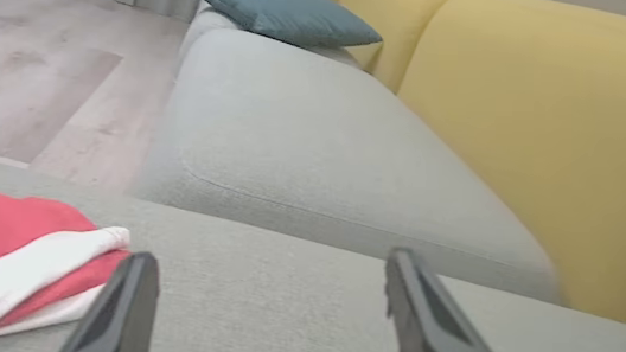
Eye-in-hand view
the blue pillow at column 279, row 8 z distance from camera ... 173.4 cm
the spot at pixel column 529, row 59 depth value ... 112.8 cm
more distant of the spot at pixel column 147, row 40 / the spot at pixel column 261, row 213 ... The spot at pixel column 147, row 40
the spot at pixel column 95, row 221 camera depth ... 41.8 cm
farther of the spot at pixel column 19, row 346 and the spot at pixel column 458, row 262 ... The spot at pixel column 458, row 262
